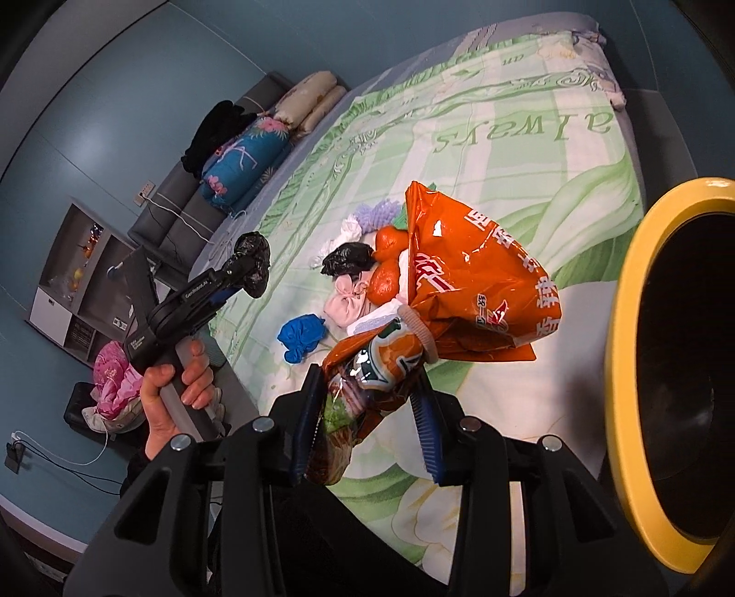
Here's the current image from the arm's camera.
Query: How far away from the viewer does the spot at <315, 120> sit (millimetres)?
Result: 1607 millimetres
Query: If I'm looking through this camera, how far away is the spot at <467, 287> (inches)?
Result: 3.7 inches
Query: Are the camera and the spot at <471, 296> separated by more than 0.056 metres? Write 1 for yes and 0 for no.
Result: 1
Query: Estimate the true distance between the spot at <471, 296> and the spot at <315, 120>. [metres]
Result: 1.971 metres
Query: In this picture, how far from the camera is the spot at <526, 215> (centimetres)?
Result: 27.4 centimetres
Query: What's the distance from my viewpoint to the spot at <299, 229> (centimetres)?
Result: 72.0 centimetres
